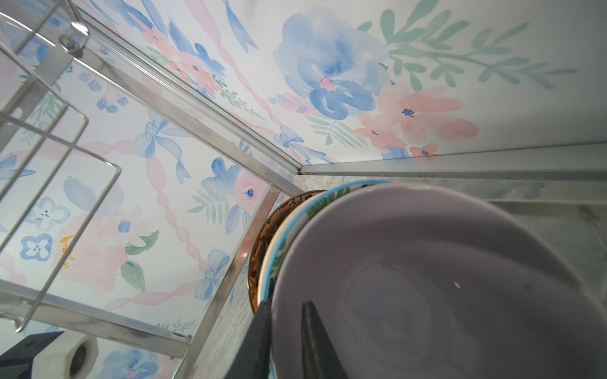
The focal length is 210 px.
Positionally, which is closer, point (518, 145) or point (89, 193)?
point (518, 145)

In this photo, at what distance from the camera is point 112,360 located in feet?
1.80

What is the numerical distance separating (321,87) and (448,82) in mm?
142

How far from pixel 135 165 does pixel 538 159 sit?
0.70m

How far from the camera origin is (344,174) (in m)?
0.41

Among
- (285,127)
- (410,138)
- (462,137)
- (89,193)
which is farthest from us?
(89,193)

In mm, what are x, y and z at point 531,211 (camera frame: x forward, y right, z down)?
(154, 178, 15)

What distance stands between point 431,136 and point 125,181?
2.132ft

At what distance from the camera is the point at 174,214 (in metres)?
0.59

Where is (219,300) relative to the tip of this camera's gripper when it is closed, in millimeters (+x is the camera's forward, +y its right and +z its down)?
(89, -57, 40)

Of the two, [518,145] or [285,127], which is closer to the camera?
[518,145]

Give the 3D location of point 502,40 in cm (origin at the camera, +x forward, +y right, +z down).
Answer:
(13.7, 13.9, -9.0)

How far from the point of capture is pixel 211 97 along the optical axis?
553 mm

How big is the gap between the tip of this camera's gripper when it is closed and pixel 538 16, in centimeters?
20.3

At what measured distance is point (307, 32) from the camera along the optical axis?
0.22 m

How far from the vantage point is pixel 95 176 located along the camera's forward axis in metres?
0.52

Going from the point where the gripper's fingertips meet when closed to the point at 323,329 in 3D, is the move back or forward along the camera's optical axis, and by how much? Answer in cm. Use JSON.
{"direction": "back", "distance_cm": 2.3}

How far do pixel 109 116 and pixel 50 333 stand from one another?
522mm

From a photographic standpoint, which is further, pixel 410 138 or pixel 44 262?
pixel 44 262

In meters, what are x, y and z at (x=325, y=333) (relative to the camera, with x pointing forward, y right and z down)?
(0.070, 0.013, 0.044)

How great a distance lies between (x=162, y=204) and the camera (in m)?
0.57

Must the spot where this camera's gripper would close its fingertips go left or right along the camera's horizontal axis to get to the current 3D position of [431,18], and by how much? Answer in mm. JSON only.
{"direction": "right", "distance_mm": 102}

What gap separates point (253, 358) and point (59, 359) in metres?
0.19

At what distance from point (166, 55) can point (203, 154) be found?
0.760 ft

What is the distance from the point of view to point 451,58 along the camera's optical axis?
163 millimetres

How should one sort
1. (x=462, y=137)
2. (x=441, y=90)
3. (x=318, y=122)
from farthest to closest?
(x=318, y=122), (x=462, y=137), (x=441, y=90)

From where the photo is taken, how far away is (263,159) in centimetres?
65.8
